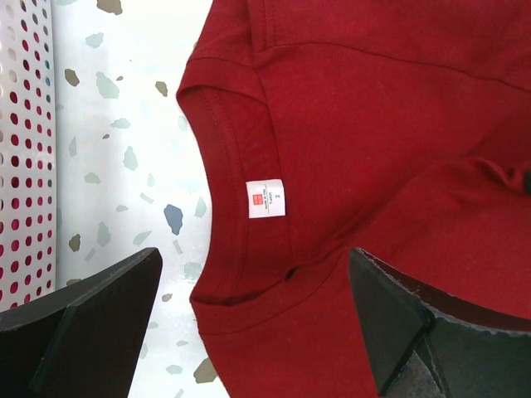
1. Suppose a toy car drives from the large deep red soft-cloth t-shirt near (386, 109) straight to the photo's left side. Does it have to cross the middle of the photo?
yes
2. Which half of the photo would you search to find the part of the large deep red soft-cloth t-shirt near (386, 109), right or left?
right
